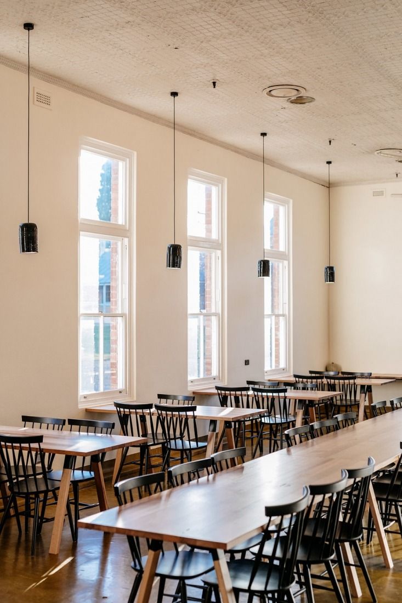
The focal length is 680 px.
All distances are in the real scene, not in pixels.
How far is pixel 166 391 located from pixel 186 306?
3.41ft

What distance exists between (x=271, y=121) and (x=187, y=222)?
4.91 feet

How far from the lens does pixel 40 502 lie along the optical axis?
5574 mm

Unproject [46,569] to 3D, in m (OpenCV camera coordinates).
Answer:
(-0.93, 1.62, 4.09)

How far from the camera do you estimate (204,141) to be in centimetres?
820

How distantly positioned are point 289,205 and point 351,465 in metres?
6.90

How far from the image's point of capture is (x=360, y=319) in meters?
11.0

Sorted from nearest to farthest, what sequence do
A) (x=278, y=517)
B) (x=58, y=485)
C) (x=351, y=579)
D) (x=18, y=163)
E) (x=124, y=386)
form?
(x=278, y=517) → (x=351, y=579) → (x=58, y=485) → (x=18, y=163) → (x=124, y=386)

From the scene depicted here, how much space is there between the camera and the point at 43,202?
19.6 feet

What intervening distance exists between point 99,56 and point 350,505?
4021 mm

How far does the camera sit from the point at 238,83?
248 inches

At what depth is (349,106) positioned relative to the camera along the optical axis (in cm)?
703

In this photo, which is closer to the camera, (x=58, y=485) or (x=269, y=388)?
(x=58, y=485)

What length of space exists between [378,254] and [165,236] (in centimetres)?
475

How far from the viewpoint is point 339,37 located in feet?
17.0

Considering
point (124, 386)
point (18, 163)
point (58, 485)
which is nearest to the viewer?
point (58, 485)

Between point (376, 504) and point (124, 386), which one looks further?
point (124, 386)

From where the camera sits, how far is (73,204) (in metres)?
6.30

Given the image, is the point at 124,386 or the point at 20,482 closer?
the point at 20,482

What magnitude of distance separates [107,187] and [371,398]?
15.3 feet

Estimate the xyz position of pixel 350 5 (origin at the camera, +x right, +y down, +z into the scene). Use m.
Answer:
(1.03, -2.03, 4.63)

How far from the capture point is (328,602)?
3566mm

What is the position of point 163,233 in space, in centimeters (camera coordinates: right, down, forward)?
(-41, -75, 746)
